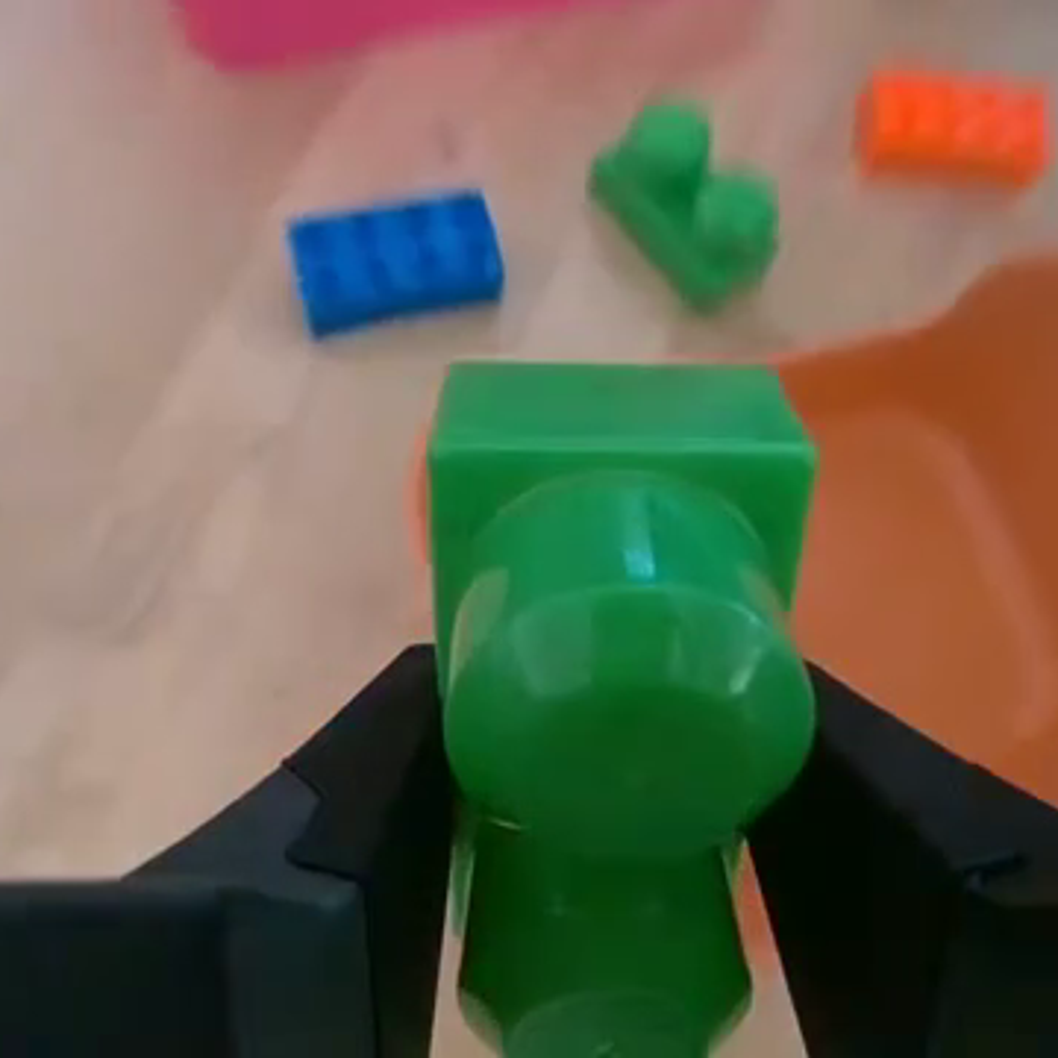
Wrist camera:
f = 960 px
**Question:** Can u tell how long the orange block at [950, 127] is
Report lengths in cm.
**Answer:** About 6.4 cm.

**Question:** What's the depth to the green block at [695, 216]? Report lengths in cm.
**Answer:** About 29.6 cm.

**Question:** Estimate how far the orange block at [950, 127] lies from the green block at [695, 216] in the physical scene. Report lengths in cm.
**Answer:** About 10.1 cm.

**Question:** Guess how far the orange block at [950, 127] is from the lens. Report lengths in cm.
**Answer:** About 31.8 cm.

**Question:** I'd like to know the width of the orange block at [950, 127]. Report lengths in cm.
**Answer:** About 3.2 cm.

